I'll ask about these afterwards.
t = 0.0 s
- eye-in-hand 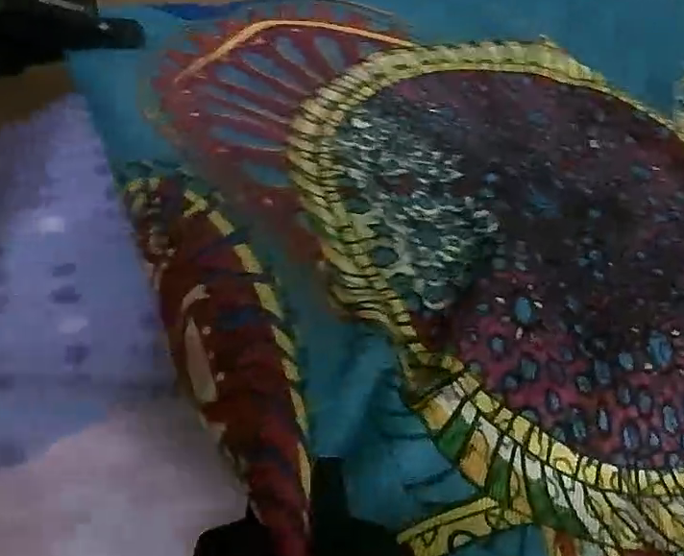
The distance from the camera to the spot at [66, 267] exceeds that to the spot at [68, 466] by 6.1 centimetres.
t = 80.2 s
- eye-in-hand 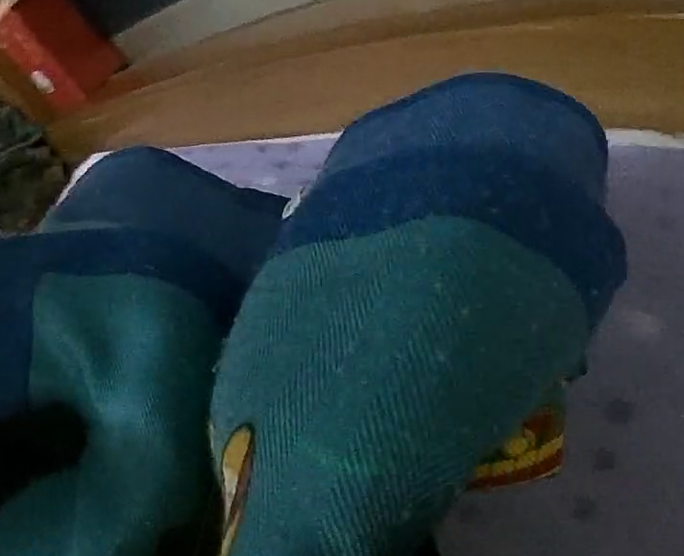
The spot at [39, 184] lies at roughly 88.9 centimetres from the camera.
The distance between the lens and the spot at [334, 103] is 44.7 centimetres.
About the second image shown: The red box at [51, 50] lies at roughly 74.9 centimetres from the camera.
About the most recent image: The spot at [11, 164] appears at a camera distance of 83.5 centimetres.
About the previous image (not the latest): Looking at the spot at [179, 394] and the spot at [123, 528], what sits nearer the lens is the spot at [123, 528].
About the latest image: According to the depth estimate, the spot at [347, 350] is 8.2 centimetres from the camera.
